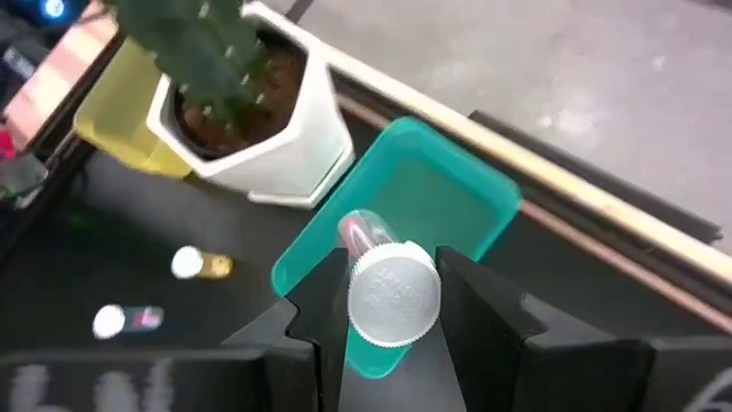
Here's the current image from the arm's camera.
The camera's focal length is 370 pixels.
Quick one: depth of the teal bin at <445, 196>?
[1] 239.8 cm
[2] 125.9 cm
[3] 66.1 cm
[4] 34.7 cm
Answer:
4
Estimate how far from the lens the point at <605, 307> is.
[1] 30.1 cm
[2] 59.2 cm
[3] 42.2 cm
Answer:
1
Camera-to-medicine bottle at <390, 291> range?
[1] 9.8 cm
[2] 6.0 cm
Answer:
1
